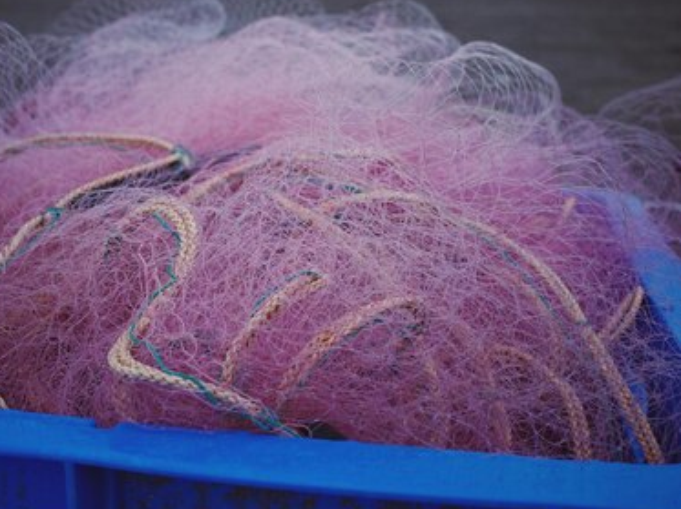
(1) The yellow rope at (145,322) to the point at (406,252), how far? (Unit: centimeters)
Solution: 24.0 cm
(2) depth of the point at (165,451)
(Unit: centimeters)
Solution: 82.9 cm
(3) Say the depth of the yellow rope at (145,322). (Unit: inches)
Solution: 36.8 in
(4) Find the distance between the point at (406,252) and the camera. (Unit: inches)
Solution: 40.7 in
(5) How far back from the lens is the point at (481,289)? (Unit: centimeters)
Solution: 103.2 cm
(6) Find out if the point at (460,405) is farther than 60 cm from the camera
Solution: Yes
